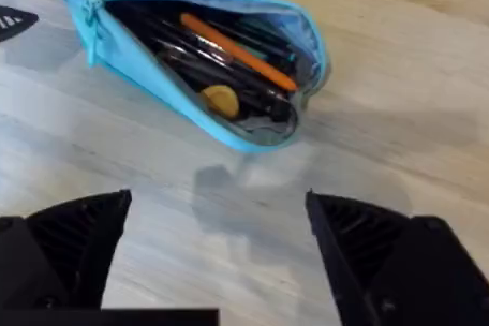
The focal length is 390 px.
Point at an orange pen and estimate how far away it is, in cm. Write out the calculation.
Pixel: (236, 50)
Edge pixels: (182, 16), (295, 88)
Span in pixels = sqrt((295 - 182)^2 + (88 - 16)^2) = 134 px
Actual span ≈ 11.1 cm
Distance = focal length * actual span / span in pixels = 390 * 11.1 / 134 = 32.3 cm
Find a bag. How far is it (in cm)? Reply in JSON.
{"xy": [199, 63], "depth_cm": 33.7}
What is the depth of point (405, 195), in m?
0.348
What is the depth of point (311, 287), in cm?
37.2
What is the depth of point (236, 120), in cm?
34.2
